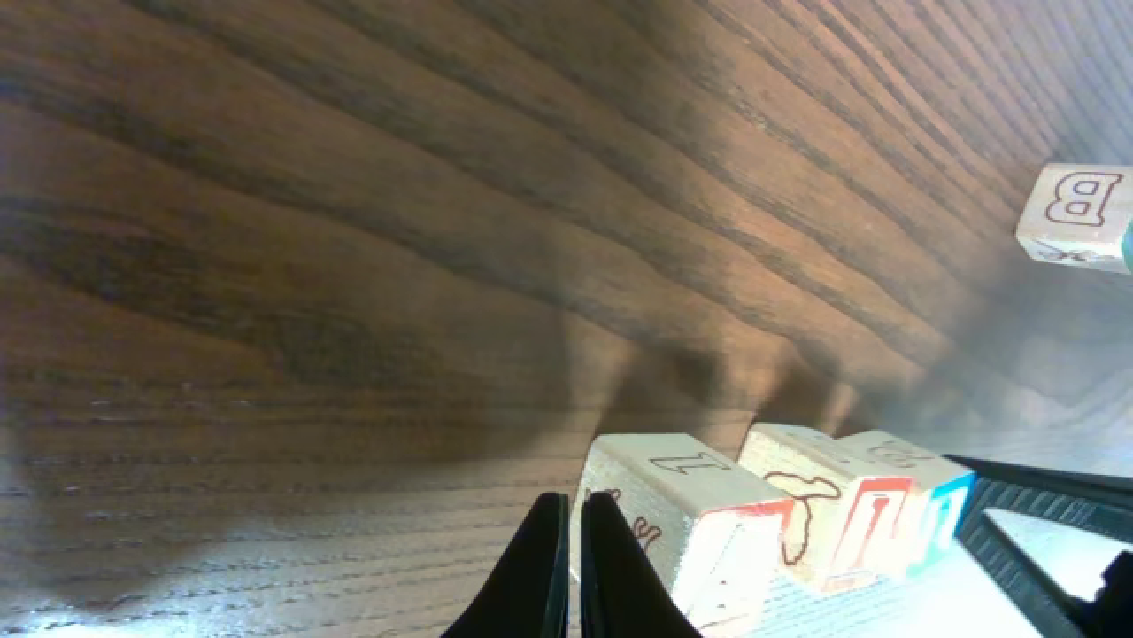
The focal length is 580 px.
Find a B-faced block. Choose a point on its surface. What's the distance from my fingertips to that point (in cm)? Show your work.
Where the fingertips would meet: pixel (565, 523), depth ≈ 9.5 cm
B-faced block: pixel (1077, 211), depth ≈ 19.9 cm
Ahead = object depth − fingertip depth = 19.9 − 9.5 = 10.4 cm
Right of the fingertips ≈ 17.8 cm
Down from the fingertips ≈ -7.1 cm
Straight-line distance = √(ahead² + right² + down²) = √(10.4² + 17.8² + (-7.1)²) = 21.8 cm
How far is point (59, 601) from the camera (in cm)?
7.3
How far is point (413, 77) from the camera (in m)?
0.079
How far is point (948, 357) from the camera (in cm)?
20.9
